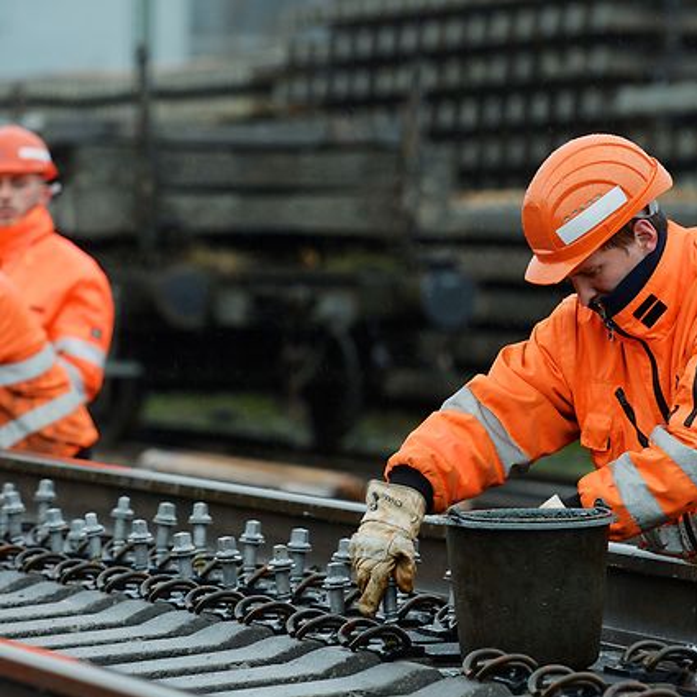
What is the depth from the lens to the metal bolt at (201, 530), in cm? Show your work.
Edges: (204, 503), (196, 550)
True span parallel to the image plane: about 13.6 cm
Span in the image = sqrt((204 - 196)^2 + (550 - 503)^2) = 48 px
Focal length: about 4310 px
Depth = focal length * true span / span in the image = 4310 * 13.6 / 48 = 1221.2 cm
